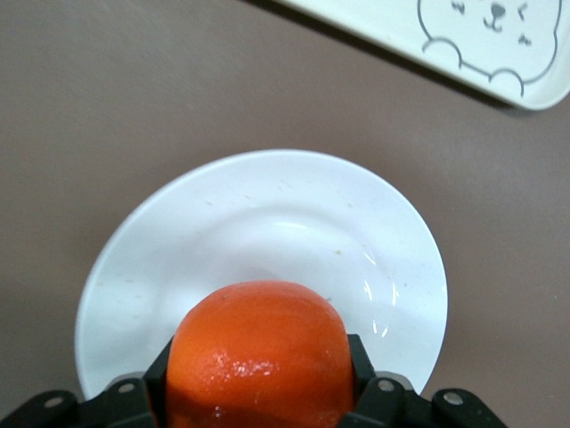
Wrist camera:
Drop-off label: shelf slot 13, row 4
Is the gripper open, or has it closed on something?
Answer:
It looks closed around the orange fruit, with a black finger on each side.
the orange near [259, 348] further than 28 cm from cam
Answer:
No.
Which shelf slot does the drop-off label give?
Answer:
The label gives shelf slot 13.
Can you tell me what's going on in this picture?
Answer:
A black gripper has its fingers around a shiny orange fruit above a round white plate, with part of a white tray showing a cartoon animal face on the brownish surface nearby.
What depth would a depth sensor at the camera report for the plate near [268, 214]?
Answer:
20.4 cm.
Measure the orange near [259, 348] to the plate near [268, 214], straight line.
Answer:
9.9 cm.
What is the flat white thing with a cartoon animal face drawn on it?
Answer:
A white tray or plate
